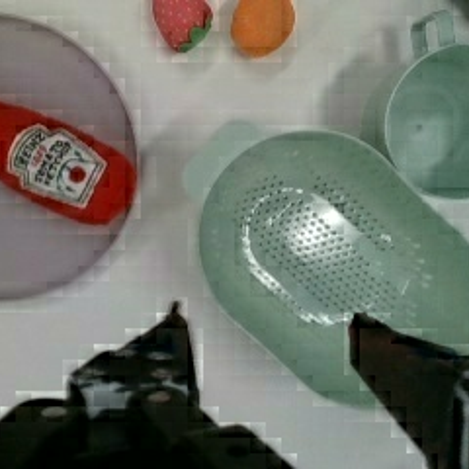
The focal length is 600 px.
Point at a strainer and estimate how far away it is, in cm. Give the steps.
Location: (341, 245)
Endpoints: (264, 344), (417, 191)
Size in the image = √((417 - 264)² + (344 - 191)²) = 216 px
Real size ≈ 17.9 cm
Depth = focal length × real size / size in the image = 600 × 17.9 / 216 = 49.7 cm
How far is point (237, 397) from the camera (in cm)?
55.8
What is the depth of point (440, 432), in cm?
13.0
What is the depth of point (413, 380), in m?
0.15
